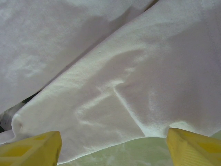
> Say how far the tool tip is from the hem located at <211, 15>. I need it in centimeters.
12.1
